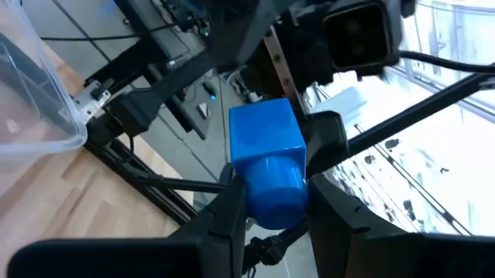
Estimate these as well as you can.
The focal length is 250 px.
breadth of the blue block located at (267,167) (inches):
1.2
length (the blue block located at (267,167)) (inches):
2.4
